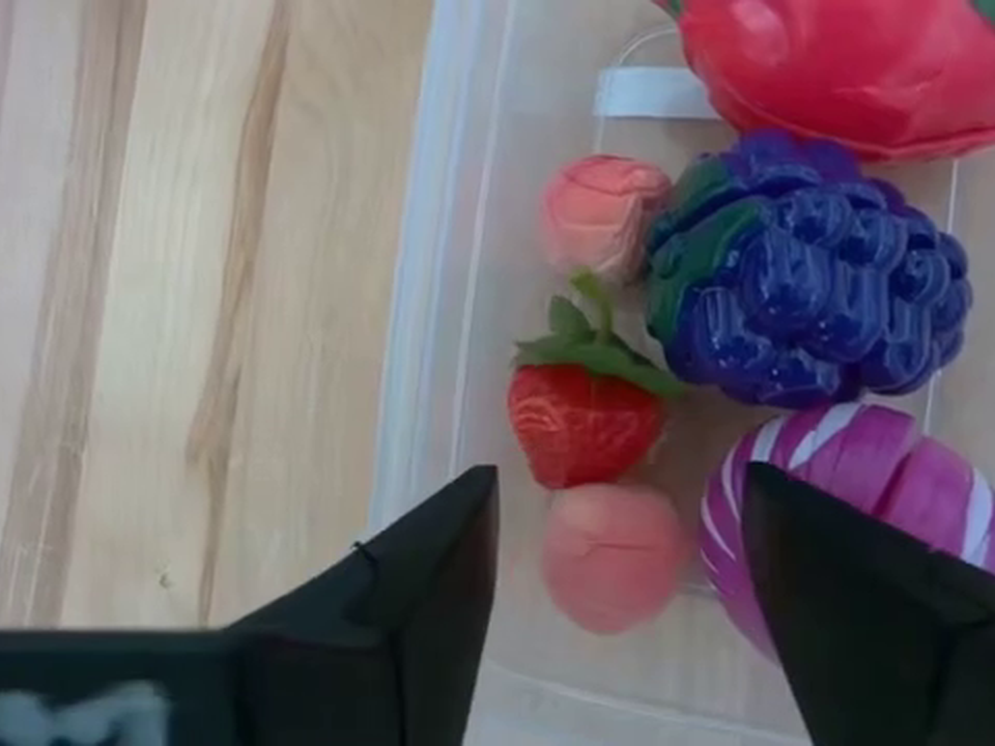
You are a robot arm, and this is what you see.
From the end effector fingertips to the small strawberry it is 2.5 cm.
